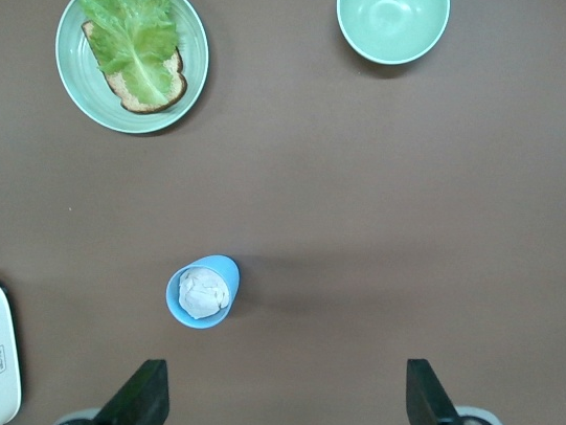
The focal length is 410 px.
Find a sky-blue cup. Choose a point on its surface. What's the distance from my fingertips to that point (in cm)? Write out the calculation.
Where the fingertips would meet: pixel (288, 368), depth ≈ 16.4 cm
Sky-blue cup: pixel (221, 265), depth ≈ 51.7 cm
Ahead = object depth - fingertip depth = 51.7 - 16.4 = 35.3 cm
Right of the fingertips ≈ -10.8 cm
Down from the fingertips ≈ 0.2 cm
Total distance = √(ahead² + right² + down²) = √(35.3² + (-10.8)² + 0.2²) = 36.9 cm
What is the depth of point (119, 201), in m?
0.57
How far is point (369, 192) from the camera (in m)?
0.56
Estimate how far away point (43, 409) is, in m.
0.62
